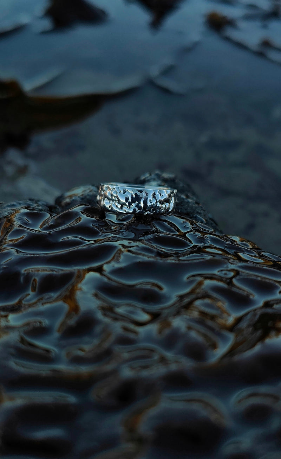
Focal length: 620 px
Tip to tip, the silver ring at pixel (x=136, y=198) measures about 2.1 cm.
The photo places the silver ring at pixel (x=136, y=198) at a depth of 16.8 cm.
